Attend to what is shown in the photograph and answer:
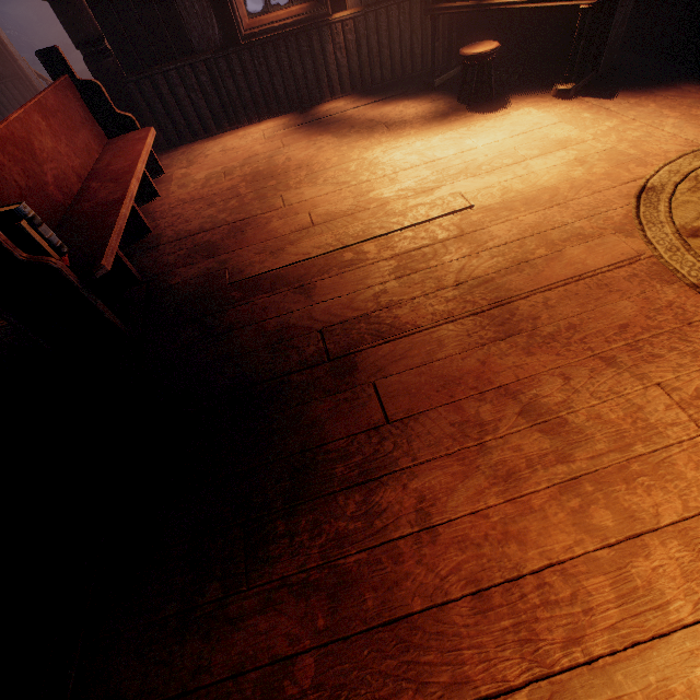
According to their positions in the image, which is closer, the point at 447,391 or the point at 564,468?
the point at 564,468

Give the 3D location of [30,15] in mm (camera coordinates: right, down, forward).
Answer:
(-28479, -29744, 31156)

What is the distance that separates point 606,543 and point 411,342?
1.19 metres

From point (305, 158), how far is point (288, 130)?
1.03m

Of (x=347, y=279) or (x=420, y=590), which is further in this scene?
(x=347, y=279)

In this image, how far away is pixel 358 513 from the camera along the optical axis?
1477 mm

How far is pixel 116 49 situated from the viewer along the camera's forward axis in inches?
165

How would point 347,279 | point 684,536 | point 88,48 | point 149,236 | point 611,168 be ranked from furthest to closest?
point 88,48 → point 149,236 → point 611,168 → point 347,279 → point 684,536

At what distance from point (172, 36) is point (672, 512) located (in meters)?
6.23

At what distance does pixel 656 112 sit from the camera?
3162 millimetres

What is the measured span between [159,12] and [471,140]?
3.92 m

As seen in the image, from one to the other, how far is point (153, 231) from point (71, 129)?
3.68 ft

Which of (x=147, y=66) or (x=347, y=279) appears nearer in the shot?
(x=347, y=279)

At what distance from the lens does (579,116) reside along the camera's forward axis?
338cm

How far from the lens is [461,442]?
159 cm

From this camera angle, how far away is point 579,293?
201 centimetres

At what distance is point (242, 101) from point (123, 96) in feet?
4.87

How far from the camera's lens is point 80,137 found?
338cm

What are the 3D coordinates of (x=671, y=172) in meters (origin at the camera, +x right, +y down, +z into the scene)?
(2.33, -1.29, 2.54)

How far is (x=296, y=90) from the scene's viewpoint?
488 cm

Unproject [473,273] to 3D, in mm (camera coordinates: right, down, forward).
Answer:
(797, -492, 2266)

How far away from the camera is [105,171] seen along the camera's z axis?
3.26m

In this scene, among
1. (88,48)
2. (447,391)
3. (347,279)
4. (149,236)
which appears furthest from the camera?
(88,48)
